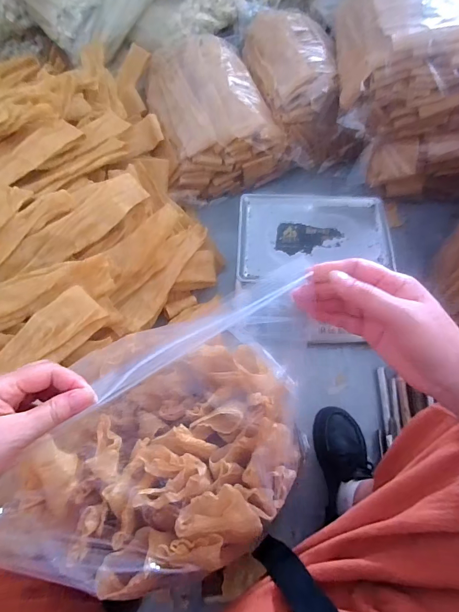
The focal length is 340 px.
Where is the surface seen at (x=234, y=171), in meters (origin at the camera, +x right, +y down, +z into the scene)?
(0.013, -0.351, 0.880)

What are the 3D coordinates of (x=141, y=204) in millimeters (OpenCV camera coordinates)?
(-195, -226, 749)

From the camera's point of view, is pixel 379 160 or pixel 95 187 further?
pixel 379 160

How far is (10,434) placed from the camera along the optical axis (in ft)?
0.789

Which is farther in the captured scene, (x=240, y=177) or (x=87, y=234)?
(x=240, y=177)

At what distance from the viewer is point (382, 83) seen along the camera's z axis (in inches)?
27.55

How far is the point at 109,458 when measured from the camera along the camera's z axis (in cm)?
35.6

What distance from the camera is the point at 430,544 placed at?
28.7 centimetres

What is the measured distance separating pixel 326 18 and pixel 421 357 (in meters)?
1.215

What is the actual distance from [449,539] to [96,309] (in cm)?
56.0

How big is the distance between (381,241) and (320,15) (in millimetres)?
811

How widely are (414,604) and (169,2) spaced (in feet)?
4.358

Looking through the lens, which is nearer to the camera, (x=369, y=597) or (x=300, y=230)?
(x=369, y=597)

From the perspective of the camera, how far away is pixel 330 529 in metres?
0.358

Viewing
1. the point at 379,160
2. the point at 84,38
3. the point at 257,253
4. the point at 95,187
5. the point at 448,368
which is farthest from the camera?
the point at 84,38

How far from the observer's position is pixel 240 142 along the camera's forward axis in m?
0.818

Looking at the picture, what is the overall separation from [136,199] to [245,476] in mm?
584

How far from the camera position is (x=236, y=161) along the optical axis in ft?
2.810

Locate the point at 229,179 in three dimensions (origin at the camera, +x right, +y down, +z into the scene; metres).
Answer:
(-0.001, -0.336, 0.900)

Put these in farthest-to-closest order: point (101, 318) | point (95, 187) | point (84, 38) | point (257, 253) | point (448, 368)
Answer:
point (84, 38) → point (257, 253) → point (95, 187) → point (101, 318) → point (448, 368)

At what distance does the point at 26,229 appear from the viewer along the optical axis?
61.8 cm

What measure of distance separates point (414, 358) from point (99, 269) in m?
0.550

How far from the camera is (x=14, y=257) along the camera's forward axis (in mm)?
615
